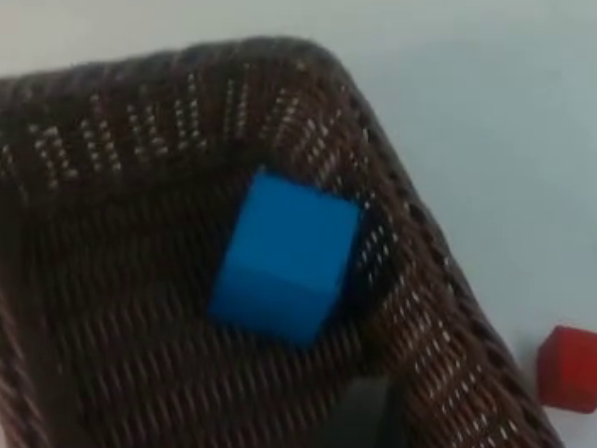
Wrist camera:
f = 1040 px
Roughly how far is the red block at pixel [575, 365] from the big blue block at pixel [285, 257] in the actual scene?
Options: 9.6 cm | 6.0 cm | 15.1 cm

15.1 cm

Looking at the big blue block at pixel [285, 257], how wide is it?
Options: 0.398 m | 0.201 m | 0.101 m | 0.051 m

0.051 m

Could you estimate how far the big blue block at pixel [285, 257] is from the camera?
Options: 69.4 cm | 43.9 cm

43.9 cm

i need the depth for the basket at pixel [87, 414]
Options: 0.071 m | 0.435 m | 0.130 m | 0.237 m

0.435 m

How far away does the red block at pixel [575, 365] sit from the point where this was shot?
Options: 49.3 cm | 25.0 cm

49.3 cm

